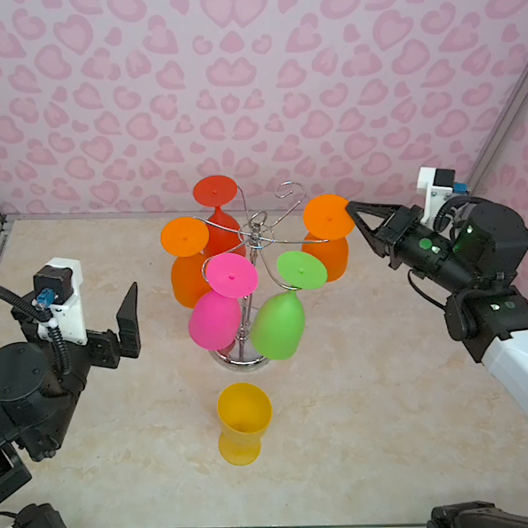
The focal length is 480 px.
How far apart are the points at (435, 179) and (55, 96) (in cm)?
75.1
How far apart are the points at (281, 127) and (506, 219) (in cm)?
60.5
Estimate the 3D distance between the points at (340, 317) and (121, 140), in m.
0.621
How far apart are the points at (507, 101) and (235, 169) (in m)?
0.596
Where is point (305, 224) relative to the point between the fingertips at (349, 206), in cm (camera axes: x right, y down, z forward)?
-6.6, 2.8, -0.7
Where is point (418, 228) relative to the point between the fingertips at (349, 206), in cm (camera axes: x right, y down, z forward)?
7.1, 3.7, -7.0
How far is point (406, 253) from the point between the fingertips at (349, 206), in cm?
11.4
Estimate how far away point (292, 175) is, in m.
1.179
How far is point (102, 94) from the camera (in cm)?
101.2
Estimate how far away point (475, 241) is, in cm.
55.6
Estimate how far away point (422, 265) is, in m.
0.633
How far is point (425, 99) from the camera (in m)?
1.026
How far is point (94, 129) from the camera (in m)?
1.076
